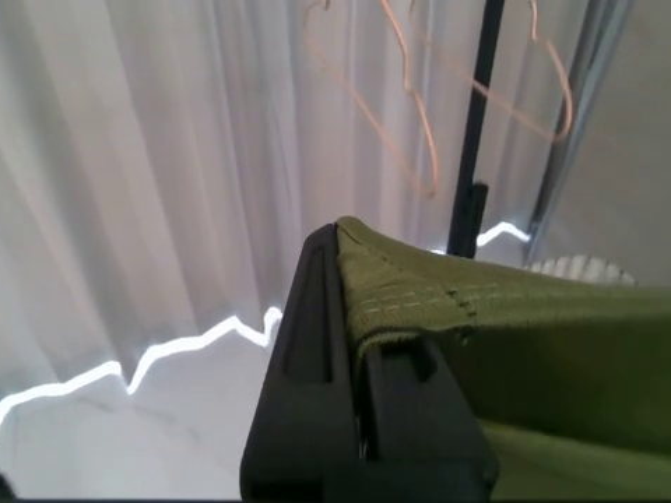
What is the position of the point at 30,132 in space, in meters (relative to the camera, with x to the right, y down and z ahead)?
(-0.643, -0.253, 0.906)

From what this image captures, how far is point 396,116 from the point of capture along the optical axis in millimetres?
1374

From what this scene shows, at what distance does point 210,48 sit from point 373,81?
1.591ft

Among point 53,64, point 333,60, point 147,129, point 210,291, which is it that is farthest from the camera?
point 210,291

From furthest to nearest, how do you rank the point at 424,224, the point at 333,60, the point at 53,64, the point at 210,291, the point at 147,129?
1. the point at 424,224
2. the point at 210,291
3. the point at 333,60
4. the point at 147,129
5. the point at 53,64

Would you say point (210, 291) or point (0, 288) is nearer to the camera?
point (0, 288)

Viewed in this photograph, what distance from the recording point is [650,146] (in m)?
1.322

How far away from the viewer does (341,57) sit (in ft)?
3.941

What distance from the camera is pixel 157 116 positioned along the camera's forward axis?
3.364 ft

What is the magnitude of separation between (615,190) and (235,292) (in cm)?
118.1

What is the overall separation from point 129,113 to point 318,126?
494 millimetres

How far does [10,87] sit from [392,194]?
1.079 meters

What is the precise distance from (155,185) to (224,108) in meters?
0.255

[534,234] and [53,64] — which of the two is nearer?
[53,64]

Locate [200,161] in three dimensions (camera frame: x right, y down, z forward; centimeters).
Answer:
(-34.0, -22.8, 112.6)

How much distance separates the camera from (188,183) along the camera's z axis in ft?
3.757

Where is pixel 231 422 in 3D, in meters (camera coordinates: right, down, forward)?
(-0.276, 0.455, 1.183)

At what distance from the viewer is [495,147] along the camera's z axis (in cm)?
163.5

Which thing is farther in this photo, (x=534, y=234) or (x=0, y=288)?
(x=534, y=234)

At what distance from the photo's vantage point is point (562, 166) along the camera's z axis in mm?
1545

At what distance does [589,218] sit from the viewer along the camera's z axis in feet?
4.887

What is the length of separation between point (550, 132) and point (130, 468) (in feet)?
5.586

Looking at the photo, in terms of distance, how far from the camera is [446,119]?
146.3 centimetres
